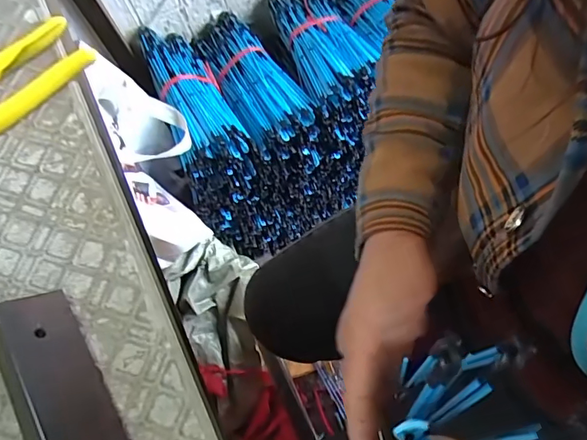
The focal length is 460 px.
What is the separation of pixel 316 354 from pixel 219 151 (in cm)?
35.4

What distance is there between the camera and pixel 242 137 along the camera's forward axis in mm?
739

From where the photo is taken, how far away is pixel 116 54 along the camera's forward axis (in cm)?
86.1

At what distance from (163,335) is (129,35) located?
745 mm

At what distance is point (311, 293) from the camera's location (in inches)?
22.04

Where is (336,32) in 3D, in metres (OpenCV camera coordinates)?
(0.079, -0.314, 0.809)

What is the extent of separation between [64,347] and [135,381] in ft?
0.144

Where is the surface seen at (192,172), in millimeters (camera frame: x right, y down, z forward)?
(-154, -70, 750)

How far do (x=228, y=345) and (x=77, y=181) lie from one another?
2.176 feet

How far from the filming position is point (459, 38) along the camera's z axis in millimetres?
305

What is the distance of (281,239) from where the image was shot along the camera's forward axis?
3.425ft

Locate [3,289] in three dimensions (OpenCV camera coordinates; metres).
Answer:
(-0.173, 0.044, 0.293)

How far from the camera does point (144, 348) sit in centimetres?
26.9

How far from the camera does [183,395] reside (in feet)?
0.839

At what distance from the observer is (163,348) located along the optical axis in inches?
10.52

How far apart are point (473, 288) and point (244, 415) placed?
0.730m

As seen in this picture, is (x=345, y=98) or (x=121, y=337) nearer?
(x=121, y=337)

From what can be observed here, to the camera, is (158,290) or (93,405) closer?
(93,405)

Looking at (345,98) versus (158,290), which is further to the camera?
(345,98)

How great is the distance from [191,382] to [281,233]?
2.537ft

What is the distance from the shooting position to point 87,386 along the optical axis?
0.259m

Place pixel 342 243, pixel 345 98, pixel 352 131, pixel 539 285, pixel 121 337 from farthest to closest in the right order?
pixel 352 131
pixel 345 98
pixel 342 243
pixel 121 337
pixel 539 285

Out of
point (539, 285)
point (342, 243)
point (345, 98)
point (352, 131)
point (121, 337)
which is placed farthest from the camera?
point (352, 131)
